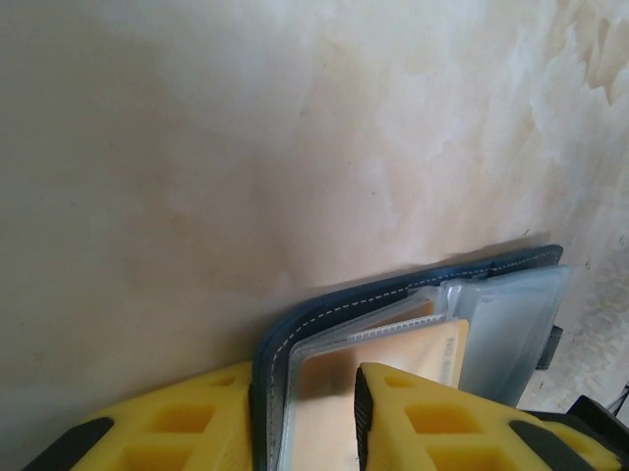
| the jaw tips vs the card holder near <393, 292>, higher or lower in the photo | lower |
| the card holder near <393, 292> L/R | right |
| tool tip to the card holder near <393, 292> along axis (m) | 0.020 |
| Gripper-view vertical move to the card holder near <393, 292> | up |
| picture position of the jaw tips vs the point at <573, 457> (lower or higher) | higher |
